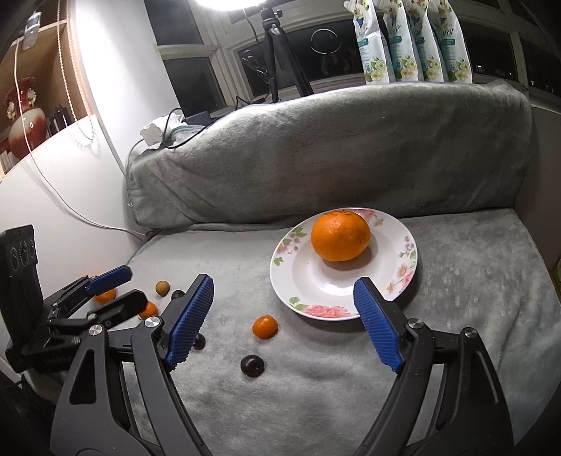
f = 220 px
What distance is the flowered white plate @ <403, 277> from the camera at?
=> About 19.4 cm
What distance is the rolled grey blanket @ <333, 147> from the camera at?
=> About 26.5 cm
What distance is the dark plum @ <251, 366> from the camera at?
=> About 17.9 cm
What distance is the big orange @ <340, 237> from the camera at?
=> About 23.3 cm
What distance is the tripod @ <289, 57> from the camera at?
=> About 30.0 cm
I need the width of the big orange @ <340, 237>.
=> About 7.3 cm
